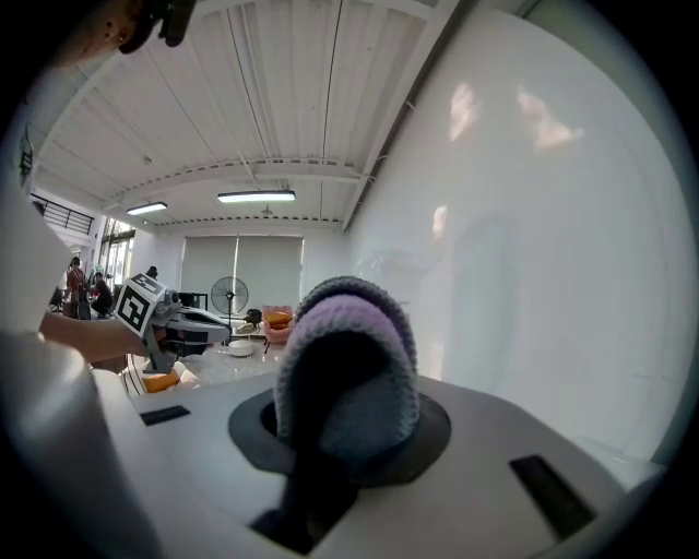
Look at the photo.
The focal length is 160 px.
<question>Is it the point at (236,158) or the point at (429,170) that's closer to the camera? Answer in JSON.</question>
<answer>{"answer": "point at (429,170)"}</answer>
<question>Compute the depth of the point at (253,165) in camera coordinates. Report lengths in metres. Answer in JSON.</question>
<answer>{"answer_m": 1.82}</answer>
<question>Is the point at (197,250) out past 6 m from the camera? Answer in JSON.</question>
<answer>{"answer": false}</answer>
<question>the depth at the point at (255,282)? Report lengths in metres. Answer in JSON.</question>
<answer>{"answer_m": 3.73}</answer>
<question>What's the camera depth reading for the point at (438,282)? Report lengths in metres. Answer in JSON.</question>
<answer>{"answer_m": 0.86}</answer>
<question>Does the point at (312,141) sit beyond the 0.7 m mark from the camera? Answer in JSON.</question>
<answer>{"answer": true}</answer>
<question>How far are the point at (438,282) and the point at (197,250) from each other? Report lengths in metres. Answer in JSON.</question>
<answer>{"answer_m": 5.31}</answer>
